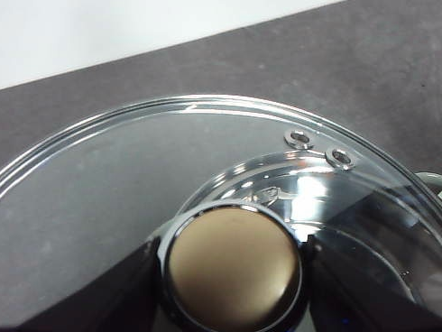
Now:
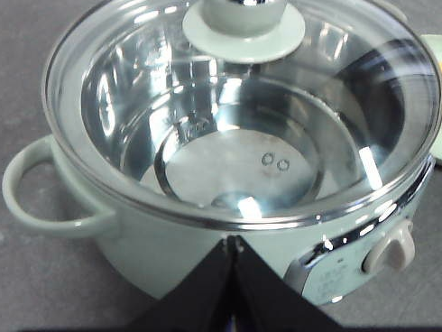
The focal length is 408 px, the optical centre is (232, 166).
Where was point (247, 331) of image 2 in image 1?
on the gripper
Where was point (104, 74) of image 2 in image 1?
hidden
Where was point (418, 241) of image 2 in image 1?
out of view
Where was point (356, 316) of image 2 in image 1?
out of view
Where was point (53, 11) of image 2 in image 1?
hidden
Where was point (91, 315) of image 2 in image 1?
out of view
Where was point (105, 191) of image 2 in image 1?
out of view
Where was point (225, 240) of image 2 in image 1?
on the gripper
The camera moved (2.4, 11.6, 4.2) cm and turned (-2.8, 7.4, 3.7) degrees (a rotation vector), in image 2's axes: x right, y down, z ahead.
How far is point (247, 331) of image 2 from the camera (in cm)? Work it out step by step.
Match in image 1: it moves with the camera, so can't triangulate
Depth by eye ≈ 9.7 cm
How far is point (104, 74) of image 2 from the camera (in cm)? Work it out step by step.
Match in image 1: hidden, so can't triangulate
Depth by eye ≈ 29.1 cm
